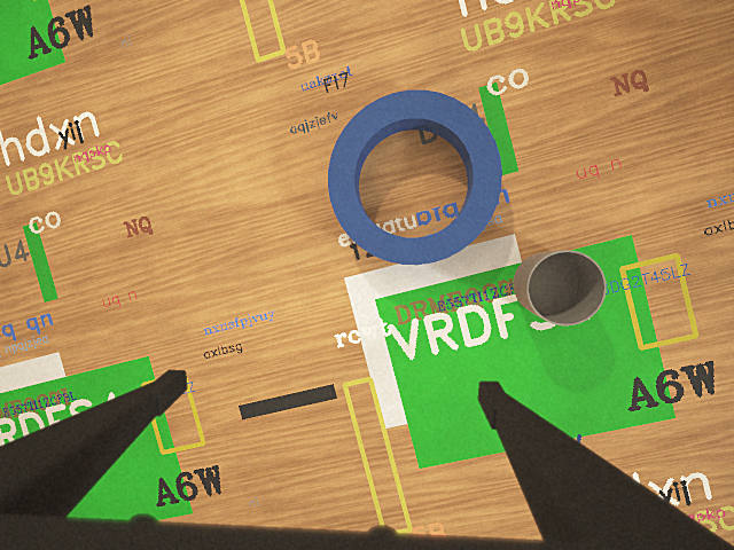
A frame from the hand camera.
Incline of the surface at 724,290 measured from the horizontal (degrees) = 0
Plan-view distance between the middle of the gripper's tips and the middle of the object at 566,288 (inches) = 4.8
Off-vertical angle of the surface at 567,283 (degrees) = 90
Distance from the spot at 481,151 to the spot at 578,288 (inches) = 4.5
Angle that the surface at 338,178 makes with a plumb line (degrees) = 90
